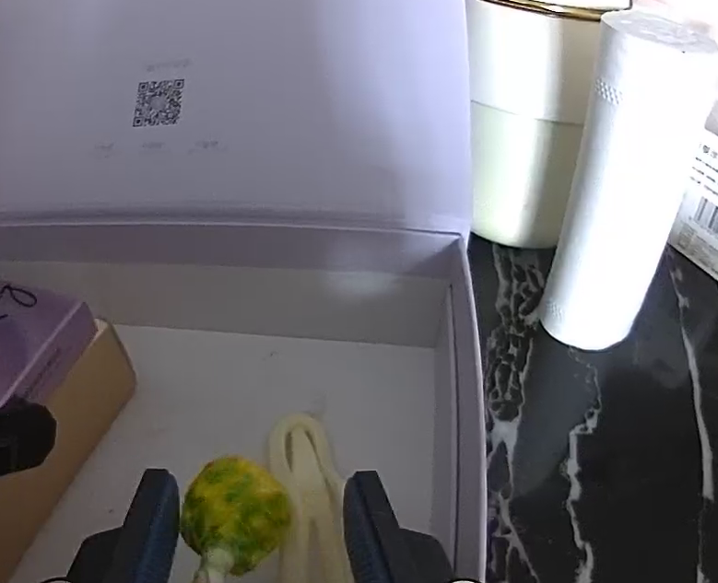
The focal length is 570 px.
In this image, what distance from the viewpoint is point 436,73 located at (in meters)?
0.188

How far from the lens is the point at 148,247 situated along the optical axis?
198 mm

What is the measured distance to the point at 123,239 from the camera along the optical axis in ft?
0.642

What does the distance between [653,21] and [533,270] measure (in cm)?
13.0

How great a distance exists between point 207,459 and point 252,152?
0.107m

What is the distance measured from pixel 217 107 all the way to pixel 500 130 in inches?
4.45

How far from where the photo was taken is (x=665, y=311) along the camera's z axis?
0.805 ft

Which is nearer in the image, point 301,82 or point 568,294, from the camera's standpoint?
point 301,82

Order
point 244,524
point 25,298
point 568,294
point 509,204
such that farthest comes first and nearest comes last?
point 509,204, point 568,294, point 25,298, point 244,524

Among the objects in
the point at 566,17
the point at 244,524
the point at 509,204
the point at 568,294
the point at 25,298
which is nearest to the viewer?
the point at 244,524

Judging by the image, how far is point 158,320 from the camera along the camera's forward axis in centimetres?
22.4

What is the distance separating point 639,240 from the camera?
7.56 inches

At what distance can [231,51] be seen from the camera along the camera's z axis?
0.193 meters

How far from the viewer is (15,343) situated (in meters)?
0.147

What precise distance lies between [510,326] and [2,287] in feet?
0.648

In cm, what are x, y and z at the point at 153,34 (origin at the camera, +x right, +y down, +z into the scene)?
(-7.6, -10.3, 19.7)

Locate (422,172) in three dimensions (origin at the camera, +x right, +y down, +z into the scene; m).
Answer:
(0.022, -0.039, 0.185)

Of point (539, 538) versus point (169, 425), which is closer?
point (539, 538)

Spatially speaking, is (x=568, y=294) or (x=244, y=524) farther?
(x=568, y=294)

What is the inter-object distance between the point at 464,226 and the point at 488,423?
72 millimetres

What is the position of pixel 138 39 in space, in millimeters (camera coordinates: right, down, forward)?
(-83, -102, 197)

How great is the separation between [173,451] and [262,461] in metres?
0.032

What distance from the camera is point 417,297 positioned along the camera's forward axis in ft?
0.665
